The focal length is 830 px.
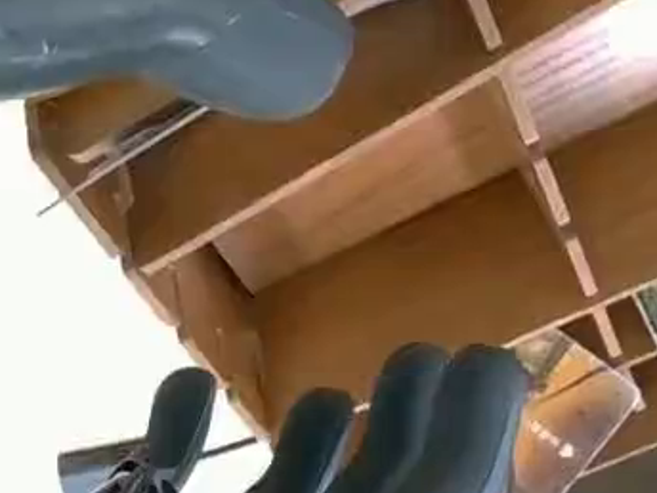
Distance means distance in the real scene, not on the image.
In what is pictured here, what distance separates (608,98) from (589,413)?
0.091 m

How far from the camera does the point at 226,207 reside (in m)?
0.199

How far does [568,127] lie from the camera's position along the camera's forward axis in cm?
24.7

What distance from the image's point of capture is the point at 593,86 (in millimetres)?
240

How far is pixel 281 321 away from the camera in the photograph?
0.852ft

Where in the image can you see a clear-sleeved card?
[566,407]

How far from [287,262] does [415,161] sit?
5.1cm

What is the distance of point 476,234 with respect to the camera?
0.249 metres

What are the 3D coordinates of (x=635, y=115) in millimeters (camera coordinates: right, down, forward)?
(90, -38, 248)

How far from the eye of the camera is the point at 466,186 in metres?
0.257

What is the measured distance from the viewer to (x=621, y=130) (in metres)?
0.247

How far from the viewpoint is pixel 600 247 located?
23.1cm

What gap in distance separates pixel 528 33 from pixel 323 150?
52 millimetres

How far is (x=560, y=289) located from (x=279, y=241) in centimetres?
8.4

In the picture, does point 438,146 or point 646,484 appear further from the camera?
point 646,484

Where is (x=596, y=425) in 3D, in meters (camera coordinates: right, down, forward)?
(0.077, 0.052, 0.235)
